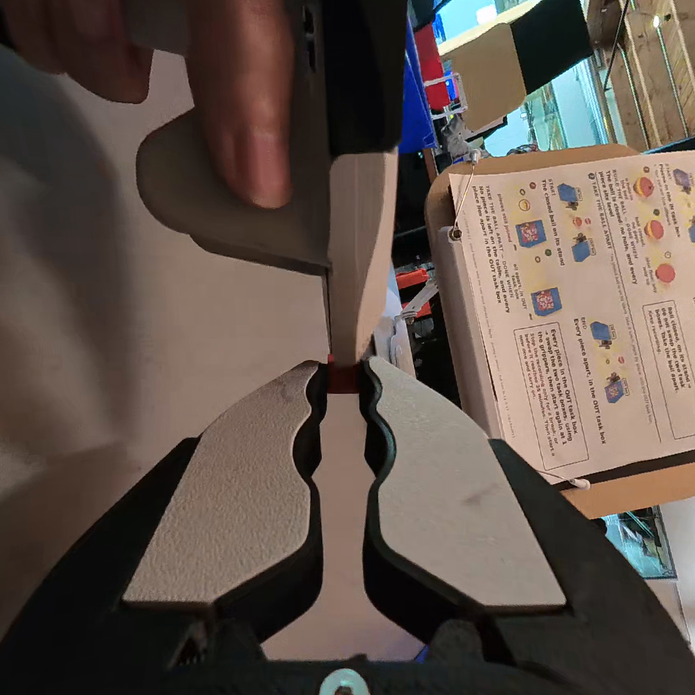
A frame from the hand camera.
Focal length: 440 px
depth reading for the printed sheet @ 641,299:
41.8 cm
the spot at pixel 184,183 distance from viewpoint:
10.5 cm
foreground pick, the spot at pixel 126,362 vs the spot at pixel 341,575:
The spot at pixel 126,362
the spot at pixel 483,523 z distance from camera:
7.3 cm
